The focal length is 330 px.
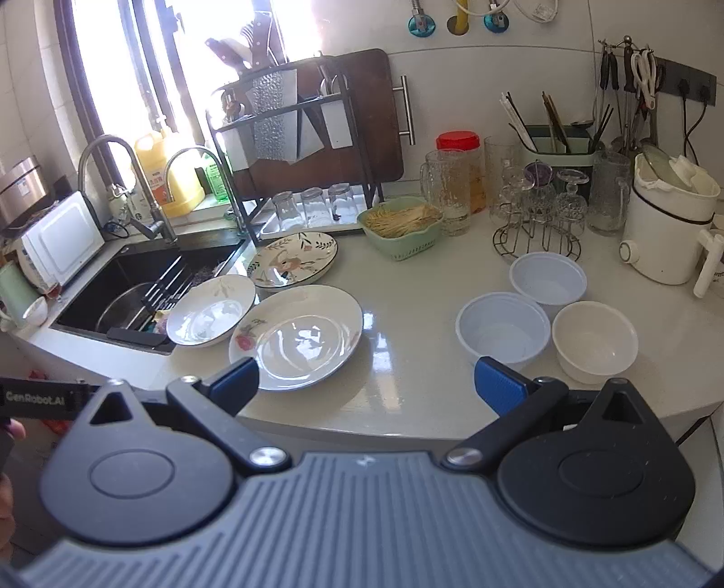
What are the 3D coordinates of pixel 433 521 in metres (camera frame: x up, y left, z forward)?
(-0.036, -0.010, 0.039)

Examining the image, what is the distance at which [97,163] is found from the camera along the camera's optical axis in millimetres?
1034

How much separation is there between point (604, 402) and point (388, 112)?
0.684m

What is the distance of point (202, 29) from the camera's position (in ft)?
2.249

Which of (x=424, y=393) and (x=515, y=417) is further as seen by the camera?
(x=424, y=393)

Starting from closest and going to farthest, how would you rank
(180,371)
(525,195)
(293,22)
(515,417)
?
(515,417) < (180,371) < (525,195) < (293,22)

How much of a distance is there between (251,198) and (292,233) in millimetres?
159

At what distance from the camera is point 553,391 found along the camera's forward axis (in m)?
0.078

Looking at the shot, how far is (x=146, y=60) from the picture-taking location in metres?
0.749

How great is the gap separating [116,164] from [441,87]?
49.66 inches

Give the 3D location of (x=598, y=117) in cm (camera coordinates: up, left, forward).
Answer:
(34.4, -49.6, 53.0)

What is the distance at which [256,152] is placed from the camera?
631mm

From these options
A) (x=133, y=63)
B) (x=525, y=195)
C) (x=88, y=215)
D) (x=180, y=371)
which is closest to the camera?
(x=180, y=371)

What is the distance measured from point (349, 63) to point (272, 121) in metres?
0.208

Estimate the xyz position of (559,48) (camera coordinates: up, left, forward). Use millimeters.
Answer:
(486, -408, 498)

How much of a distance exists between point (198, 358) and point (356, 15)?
0.739m

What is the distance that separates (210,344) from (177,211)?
2.162 feet

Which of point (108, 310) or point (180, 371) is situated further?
point (108, 310)

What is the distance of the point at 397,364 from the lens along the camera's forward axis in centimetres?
42.4

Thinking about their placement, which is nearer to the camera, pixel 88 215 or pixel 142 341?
pixel 142 341

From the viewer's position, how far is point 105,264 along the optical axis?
94.7 cm

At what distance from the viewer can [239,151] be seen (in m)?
0.619

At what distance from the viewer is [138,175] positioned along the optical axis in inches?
30.37
